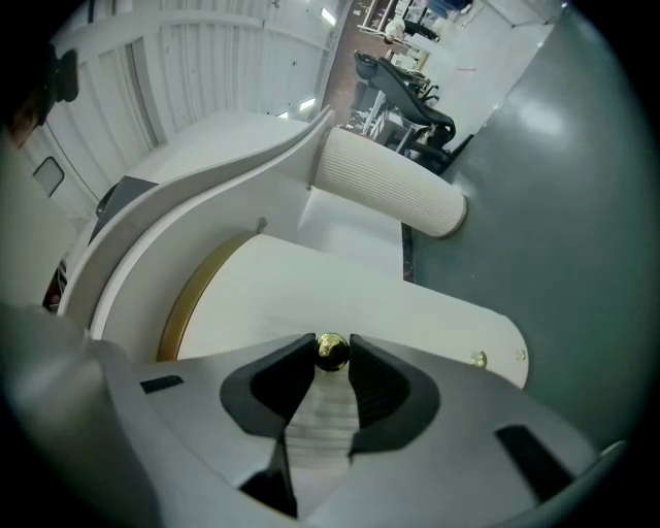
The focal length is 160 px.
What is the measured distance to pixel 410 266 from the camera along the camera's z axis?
0.895m

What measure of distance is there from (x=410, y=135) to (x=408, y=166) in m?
0.401

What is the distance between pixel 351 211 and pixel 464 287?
72.3cm

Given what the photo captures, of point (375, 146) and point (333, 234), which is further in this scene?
point (333, 234)

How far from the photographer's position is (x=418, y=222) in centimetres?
65.8

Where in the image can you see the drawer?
(413, 308)

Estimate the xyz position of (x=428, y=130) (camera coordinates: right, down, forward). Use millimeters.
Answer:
(646, -884, 781)

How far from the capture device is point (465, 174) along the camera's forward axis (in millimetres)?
622

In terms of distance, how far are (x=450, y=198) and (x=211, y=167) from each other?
812 mm

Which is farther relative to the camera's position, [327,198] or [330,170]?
[327,198]

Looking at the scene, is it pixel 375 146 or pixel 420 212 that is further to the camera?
pixel 420 212

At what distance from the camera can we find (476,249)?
50.0 centimetres

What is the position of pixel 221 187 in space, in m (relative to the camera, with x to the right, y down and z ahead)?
(-0.121, -0.079, 0.138)

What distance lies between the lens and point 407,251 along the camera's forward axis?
0.943 meters

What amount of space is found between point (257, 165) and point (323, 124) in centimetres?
38.3

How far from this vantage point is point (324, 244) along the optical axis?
80.5 cm

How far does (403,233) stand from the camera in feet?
3.260

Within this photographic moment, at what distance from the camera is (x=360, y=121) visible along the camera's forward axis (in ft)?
8.918
